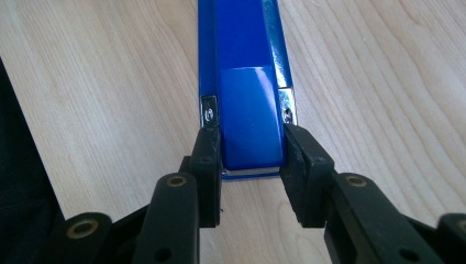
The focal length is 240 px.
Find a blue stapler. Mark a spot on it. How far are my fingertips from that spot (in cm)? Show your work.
Where the fingertips would meet: pixel (251, 145), depth ≈ 11.2 cm
Blue stapler: pixel (246, 96), depth ≈ 9.8 cm
Forward = object depth − fingertip depth = 9.8 − 11.2 = -1.4 cm
Right of the fingertips ≈ -0.3 cm
Down from the fingertips ≈ -2.1 cm
Total distance = √(forward² + right² + down²) = √((-1.4)² + (-0.3)² + (-2.1)²) = 2.5 cm
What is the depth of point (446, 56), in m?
0.145
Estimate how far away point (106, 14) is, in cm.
16.6
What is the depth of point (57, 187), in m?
0.154
